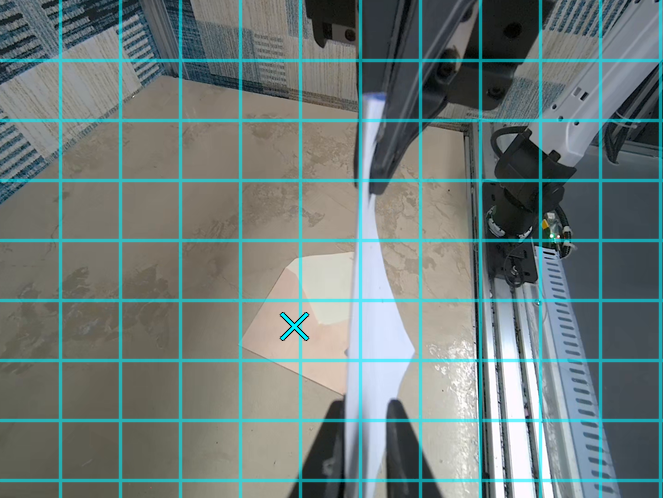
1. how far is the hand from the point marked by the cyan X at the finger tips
about 12.1 in
